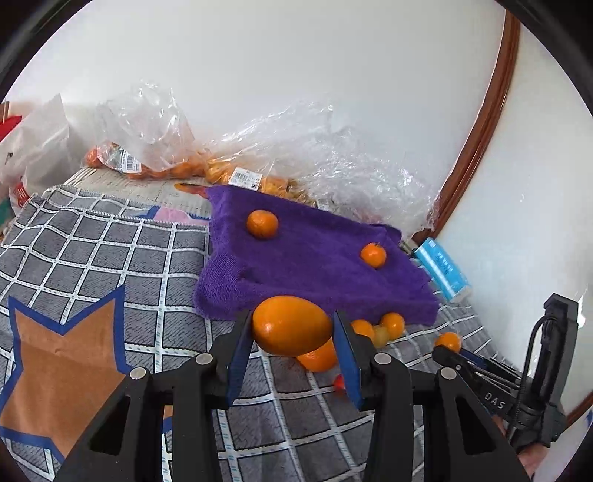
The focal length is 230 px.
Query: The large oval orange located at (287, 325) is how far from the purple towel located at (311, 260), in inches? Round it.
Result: 9
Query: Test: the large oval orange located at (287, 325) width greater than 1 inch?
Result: yes
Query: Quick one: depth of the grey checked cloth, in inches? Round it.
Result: 7
